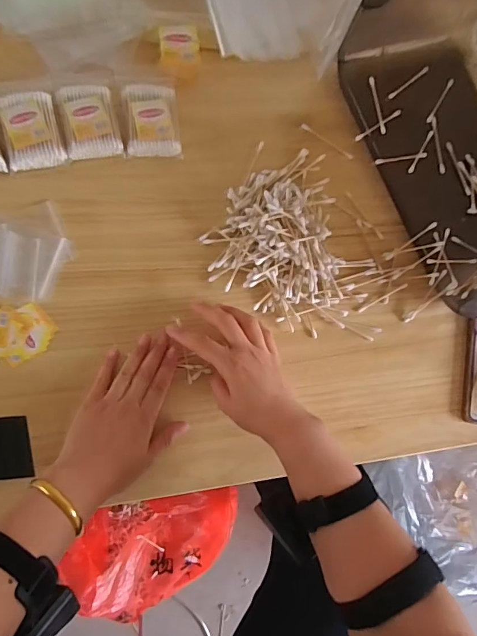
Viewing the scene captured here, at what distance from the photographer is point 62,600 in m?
0.327

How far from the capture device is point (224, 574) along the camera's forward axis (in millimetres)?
879

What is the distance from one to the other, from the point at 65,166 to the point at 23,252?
103 millimetres

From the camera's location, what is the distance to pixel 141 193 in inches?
20.41

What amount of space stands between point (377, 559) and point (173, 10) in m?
0.590

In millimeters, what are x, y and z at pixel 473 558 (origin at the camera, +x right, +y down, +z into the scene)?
(478, 494, 837)

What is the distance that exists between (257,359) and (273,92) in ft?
1.072

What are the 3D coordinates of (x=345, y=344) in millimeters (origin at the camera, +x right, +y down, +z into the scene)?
(123, 38, 525)

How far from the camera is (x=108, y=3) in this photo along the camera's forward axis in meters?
0.550

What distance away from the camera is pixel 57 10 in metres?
0.540

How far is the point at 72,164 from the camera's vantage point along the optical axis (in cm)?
50.7

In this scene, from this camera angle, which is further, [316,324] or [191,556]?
[191,556]

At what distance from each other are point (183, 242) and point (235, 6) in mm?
269

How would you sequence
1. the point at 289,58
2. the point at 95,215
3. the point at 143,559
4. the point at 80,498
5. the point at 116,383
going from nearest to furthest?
the point at 80,498, the point at 116,383, the point at 95,215, the point at 289,58, the point at 143,559

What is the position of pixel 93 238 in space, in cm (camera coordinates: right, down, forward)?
(-15.6, -7.7, 49.7)

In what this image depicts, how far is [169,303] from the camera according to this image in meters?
0.496

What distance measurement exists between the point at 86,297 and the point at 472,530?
97.1cm

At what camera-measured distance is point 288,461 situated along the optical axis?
38.5 centimetres

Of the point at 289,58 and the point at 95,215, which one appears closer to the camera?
the point at 95,215

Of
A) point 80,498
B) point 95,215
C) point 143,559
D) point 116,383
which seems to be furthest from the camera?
point 143,559

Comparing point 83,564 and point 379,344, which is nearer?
point 379,344

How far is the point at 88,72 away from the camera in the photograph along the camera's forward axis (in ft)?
1.754

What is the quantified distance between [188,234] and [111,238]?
84 mm
